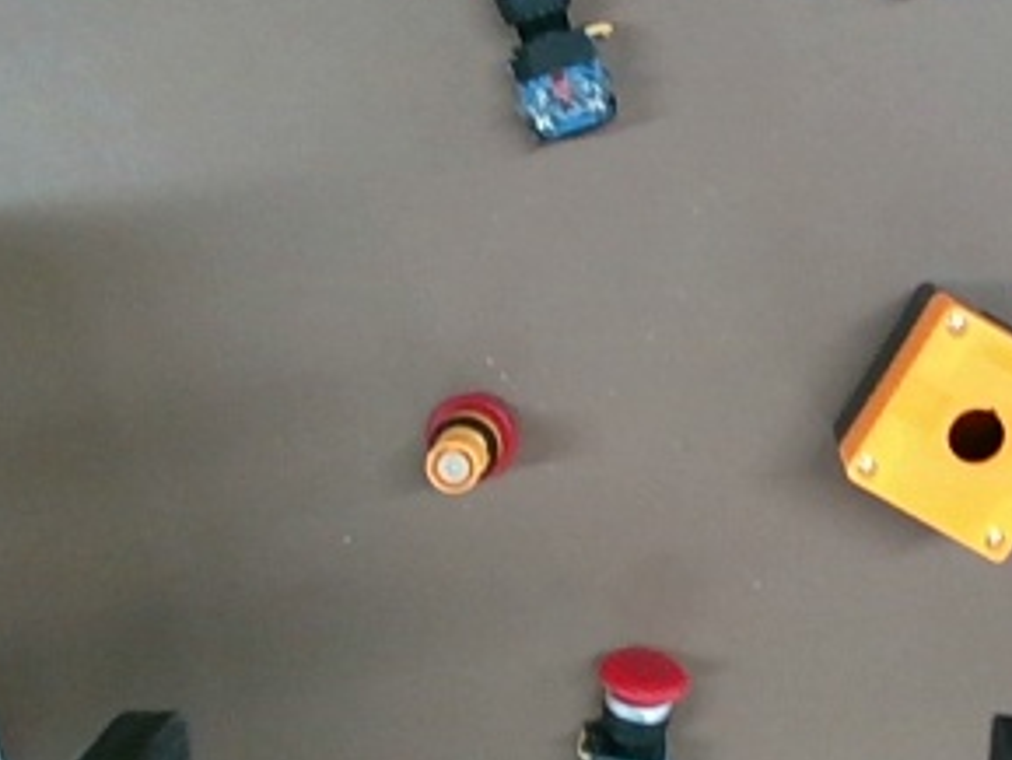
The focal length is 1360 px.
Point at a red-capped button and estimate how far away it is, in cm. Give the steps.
Position in the image: (642, 677)
Edge pixels: (600, 677), (688, 677)
Apparent size = 688 - 600 = 88 px
Actual size ≈ 3.7 cm
Distance from the camera = focal length * actual size / apparent size = 1360 * 3.7 / 88 = 57.2 cm
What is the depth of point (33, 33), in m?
0.548
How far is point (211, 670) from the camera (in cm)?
59.6
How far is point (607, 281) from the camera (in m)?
0.565
